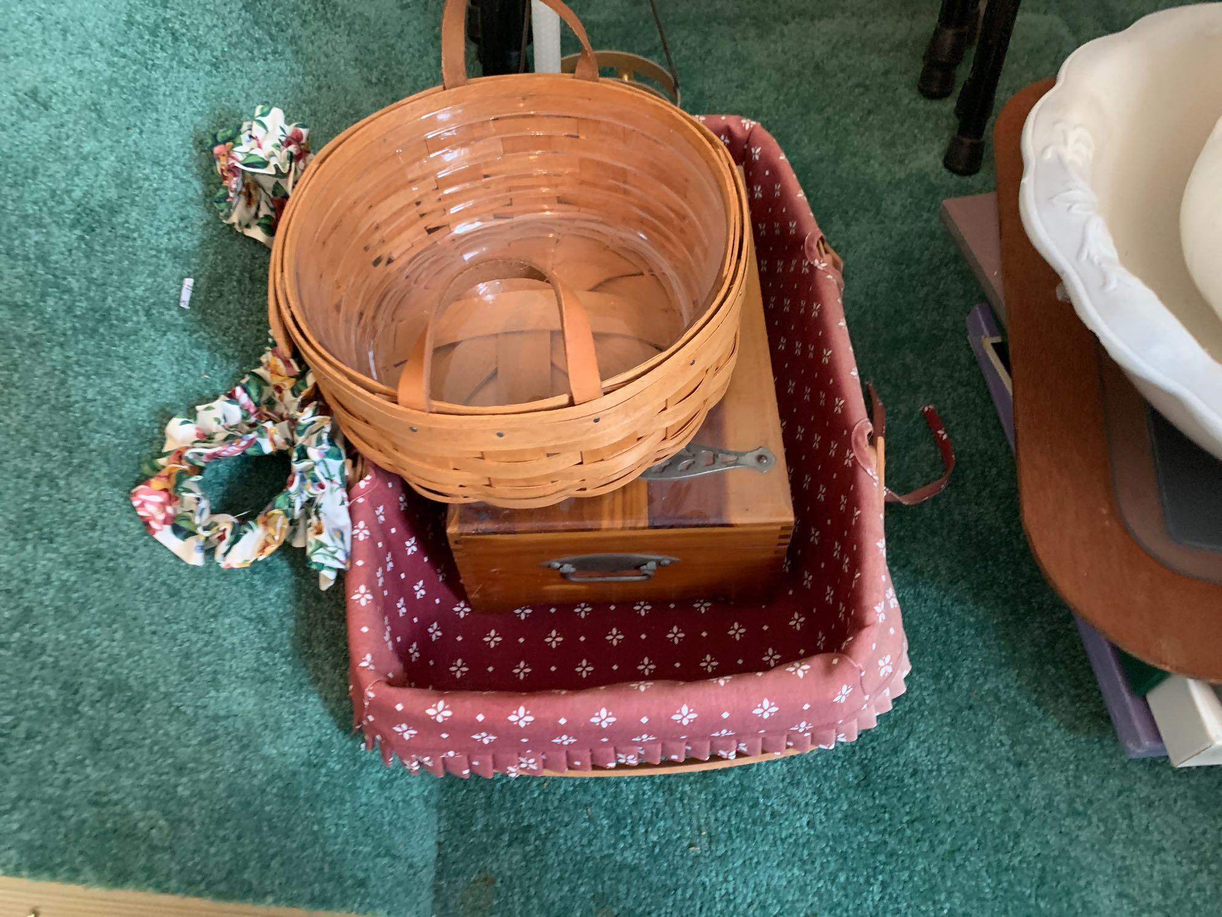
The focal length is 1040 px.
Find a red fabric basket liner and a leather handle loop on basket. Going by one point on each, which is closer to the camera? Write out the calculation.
Red fabric basket liner: pixel (654, 649), depth ≈ 67.5 cm
Leather handle loop on basket: pixel (568, 331), depth ≈ 49.4 cm
Comparison: 49.4 < 67.5
Closer to the camera: leather handle loop on basket
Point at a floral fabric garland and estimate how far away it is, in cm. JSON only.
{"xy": [253, 431], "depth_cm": 56.2}
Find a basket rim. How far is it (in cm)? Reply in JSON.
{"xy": [541, 406], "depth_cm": 49.9}
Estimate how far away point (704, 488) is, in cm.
61.0
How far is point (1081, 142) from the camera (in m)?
0.510
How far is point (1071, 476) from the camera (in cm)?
59.5
